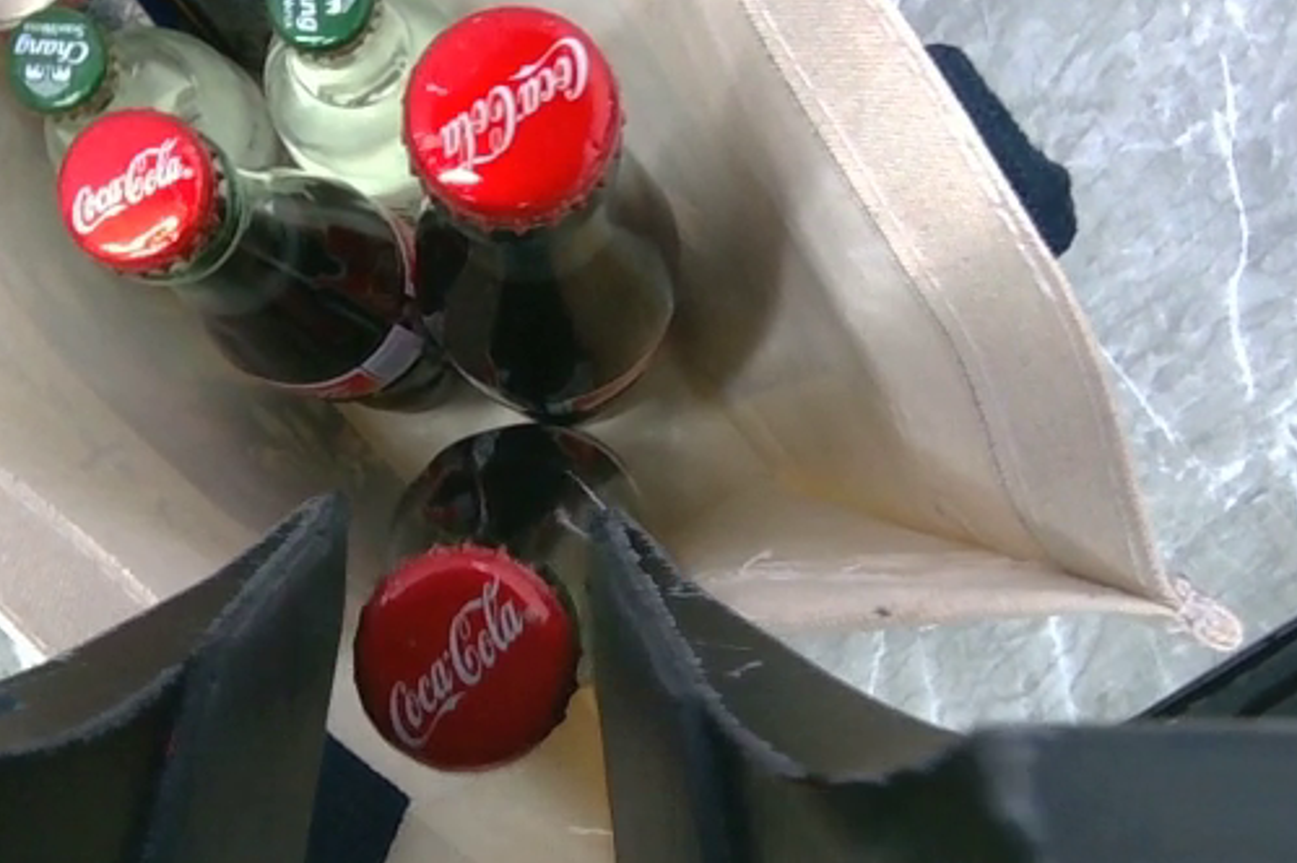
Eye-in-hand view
Carrying the smaller red cap at (136,175) to the bag at (877,399) means a horizontal move to the right in the frame.
The red-capped cola bottle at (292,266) is placed, relative to the bag at (877,399), to the left in this shot.
Considering only the image's vertical axis, the way the bag at (877,399) lies from the smaller red cap at (136,175) is down.
Looking at the image, the bag at (877,399) is positioned relative to the red-capped cola bottle in this vertical direction: down.
